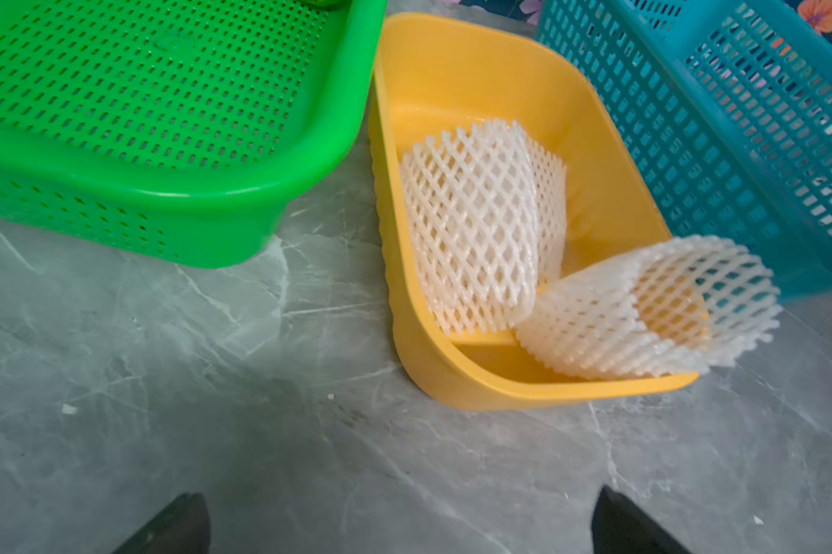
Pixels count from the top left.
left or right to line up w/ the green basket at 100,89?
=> Left!
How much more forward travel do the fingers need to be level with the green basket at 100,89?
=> Roughly 20.5 cm.
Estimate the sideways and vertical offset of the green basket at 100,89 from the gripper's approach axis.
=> Left: 18.5 cm; up: 7.8 cm.
